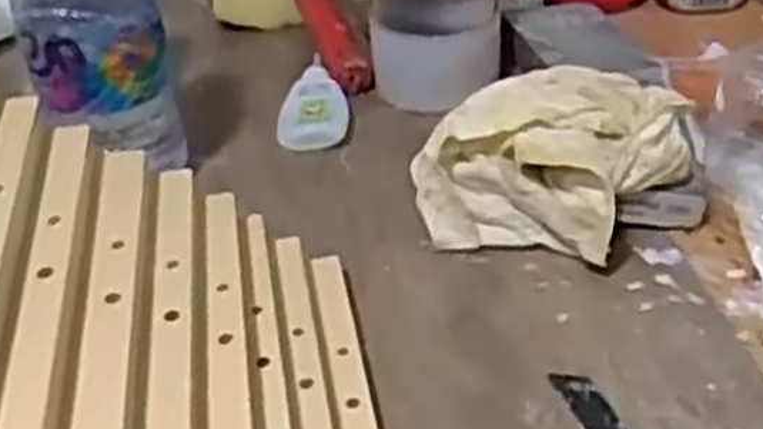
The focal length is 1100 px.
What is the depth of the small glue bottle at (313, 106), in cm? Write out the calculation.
Opposite edges: (314, 61), (314, 152)
True size ≈ 5.6 cm
Size in the image = 152 - 61 = 91 px
Distance from the camera = focal length × true size / size in the image = 1100 × 5.6 / 91 = 67.7 cm
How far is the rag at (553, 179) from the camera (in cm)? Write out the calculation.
Opposite edges: (409, 167), (693, 167)
True size ≈ 14.8 cm
Size in the image = 693 - 409 = 284 px
Distance from the camera = focal length × true size / size in the image = 1100 × 14.8 / 284 = 57.3 cm
